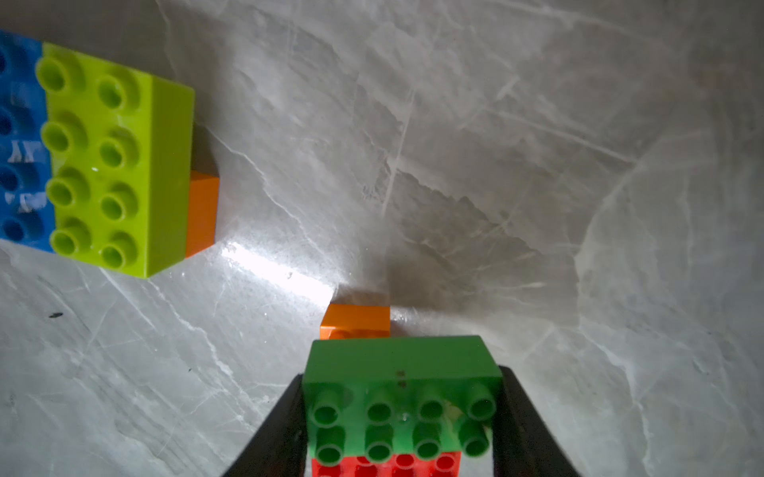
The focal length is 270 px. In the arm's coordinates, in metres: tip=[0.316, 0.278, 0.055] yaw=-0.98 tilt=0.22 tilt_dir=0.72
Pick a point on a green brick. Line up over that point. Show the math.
Green brick: at (399, 394)
Where the gripper would land: (382, 390)
Error right in the image ≈ 0.006 m
Error up in the image ≈ 0.007 m
Image right, in the arm's axes = (cos(yaw), sin(yaw)) = (cos(-0.98), sin(-0.98)) = (0.557, -0.830)
Image up, in the arm's axes = (-sin(yaw), cos(yaw)) = (0.830, 0.557)
Move = error right · image right + error up · image up = 0.006 · (0.557, -0.830) + 0.007 · (0.830, 0.557) = (0.009, -0.001) m
Target = tip + move = (0.316, 0.278) + (0.009, -0.001) = (0.325, 0.277) m
Length of the move = √(0.009² + (-0.001)²) = 0.009 m
Lined up already (within 0.02 m)? 0.009 < 0.02, so yes
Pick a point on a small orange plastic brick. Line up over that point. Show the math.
Small orange plastic brick: at (348, 320)
Where the gripper would land: (382, 390)
Error right in the image ≈ -0.016 m
Error up in the image ≈ 0.008 m
Image right, in the arm's axes = (cos(yaw), sin(yaw)) = (cos(-0.98), sin(-0.98)) = (0.557, -0.830)
Image up, in the arm's axes = (-sin(yaw), cos(yaw)) = (0.830, 0.557)
Move = error right · image right + error up · image up = -0.016 · (0.557, -0.830) + 0.008 · (0.830, 0.557) = (-0.002, 0.018) m
Target = tip + move = (0.316, 0.278) + (-0.002, 0.018) = (0.314, 0.296) m
Length of the move = √((-0.002)² + 0.018²) = 0.018 m
Lined up already (within 0.02 m)? 0.018 < 0.02, so yes
